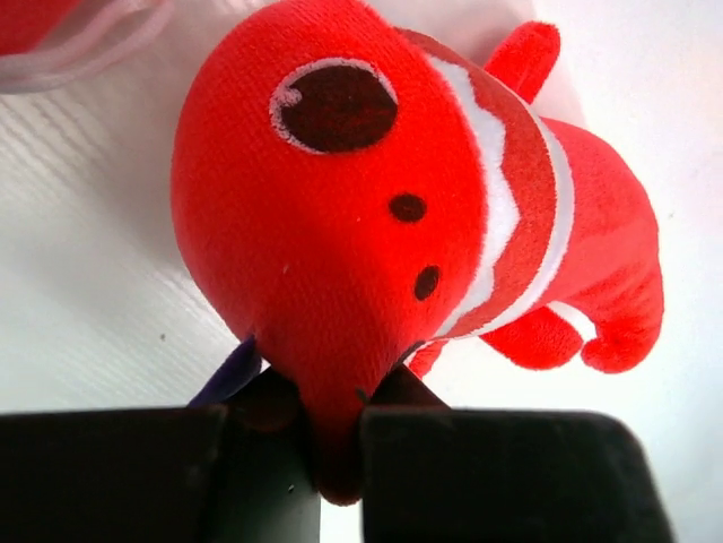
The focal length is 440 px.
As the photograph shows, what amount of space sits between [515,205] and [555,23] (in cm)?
11.0

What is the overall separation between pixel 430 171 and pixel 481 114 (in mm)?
23

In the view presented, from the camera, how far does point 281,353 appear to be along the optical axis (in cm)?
8.3

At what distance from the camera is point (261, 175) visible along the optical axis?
8.1cm

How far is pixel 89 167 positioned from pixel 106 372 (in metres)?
0.077

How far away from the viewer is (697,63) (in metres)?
0.202

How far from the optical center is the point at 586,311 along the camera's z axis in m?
0.160

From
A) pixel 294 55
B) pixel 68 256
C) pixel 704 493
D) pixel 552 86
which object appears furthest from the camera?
pixel 704 493

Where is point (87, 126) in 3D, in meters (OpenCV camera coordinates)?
(-0.081, -0.044, 0.127)

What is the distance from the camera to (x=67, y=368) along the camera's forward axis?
0.518 feet

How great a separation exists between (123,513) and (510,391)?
0.260 metres

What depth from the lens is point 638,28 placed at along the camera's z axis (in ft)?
0.595

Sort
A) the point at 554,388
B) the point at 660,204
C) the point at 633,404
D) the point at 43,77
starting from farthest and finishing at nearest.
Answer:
the point at 633,404
the point at 554,388
the point at 660,204
the point at 43,77

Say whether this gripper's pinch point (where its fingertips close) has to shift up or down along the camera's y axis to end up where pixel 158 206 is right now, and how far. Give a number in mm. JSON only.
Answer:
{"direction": "up", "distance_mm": 40}

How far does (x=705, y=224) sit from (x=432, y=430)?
1.001 feet

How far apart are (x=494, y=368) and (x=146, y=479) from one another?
23.6 centimetres

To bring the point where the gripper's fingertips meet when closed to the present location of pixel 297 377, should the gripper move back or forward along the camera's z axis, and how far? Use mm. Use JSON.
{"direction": "back", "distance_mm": 68}

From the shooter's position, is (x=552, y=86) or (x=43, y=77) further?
(x=552, y=86)

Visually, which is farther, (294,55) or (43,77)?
(43,77)

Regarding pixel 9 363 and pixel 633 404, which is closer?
pixel 9 363

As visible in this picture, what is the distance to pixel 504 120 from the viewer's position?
100 mm

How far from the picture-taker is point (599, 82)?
0.186 metres

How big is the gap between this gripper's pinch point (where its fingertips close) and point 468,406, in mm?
136

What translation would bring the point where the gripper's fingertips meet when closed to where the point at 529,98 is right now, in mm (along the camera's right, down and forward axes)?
(63, -79, 4)

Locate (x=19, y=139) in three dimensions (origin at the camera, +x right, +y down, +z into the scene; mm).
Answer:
(-97, -39, 123)

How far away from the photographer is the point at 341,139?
8.0 centimetres

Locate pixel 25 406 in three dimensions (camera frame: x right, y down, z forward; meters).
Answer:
(-0.123, 0.047, 0.159)
